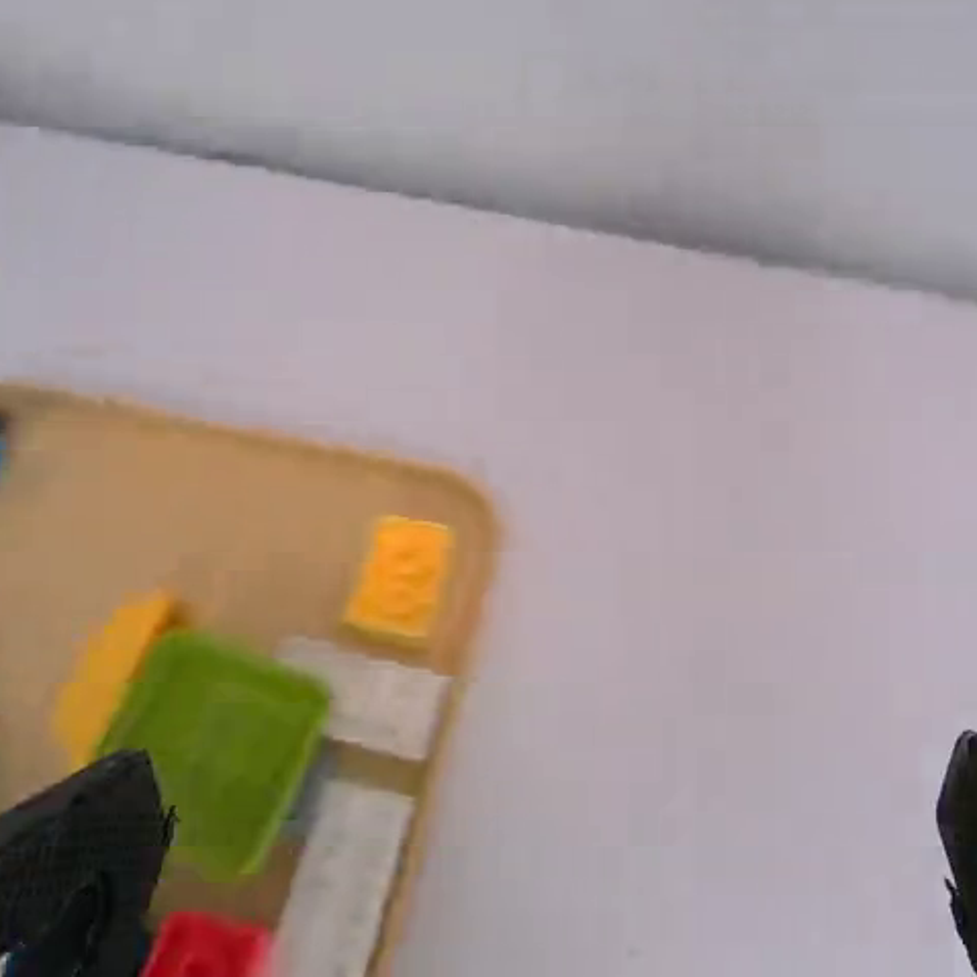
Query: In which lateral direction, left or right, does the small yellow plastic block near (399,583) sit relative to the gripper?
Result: left
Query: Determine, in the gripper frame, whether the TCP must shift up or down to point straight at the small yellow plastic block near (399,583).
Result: down
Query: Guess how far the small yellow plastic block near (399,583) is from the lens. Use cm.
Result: 31.2
